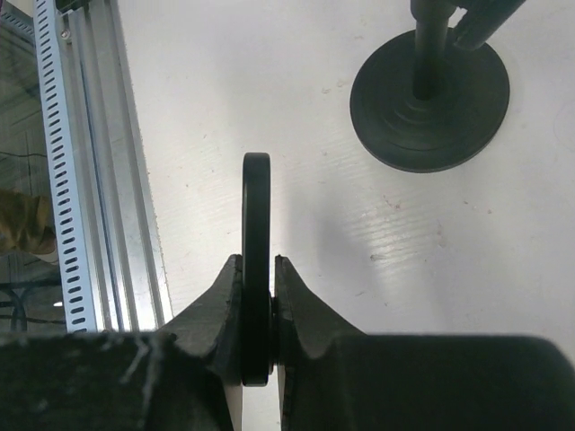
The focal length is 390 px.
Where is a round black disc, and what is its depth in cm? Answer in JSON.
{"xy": [422, 135], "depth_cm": 28.2}
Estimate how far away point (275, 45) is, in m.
0.352
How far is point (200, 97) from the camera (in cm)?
37.3
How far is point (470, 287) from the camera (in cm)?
27.1
